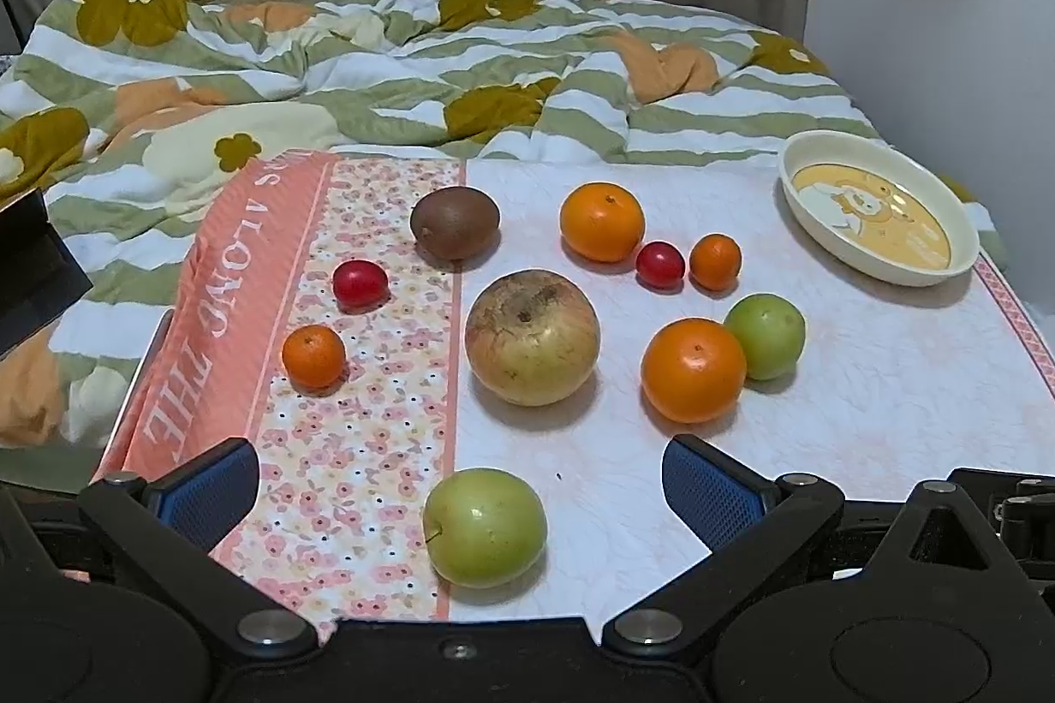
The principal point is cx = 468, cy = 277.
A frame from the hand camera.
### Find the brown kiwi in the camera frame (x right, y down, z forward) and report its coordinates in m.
(-0.003, -0.049, 0.417)

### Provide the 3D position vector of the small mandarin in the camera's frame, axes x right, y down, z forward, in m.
(-0.081, 0.033, 0.346)

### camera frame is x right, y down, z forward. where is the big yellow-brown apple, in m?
(0.035, 0.019, 0.314)

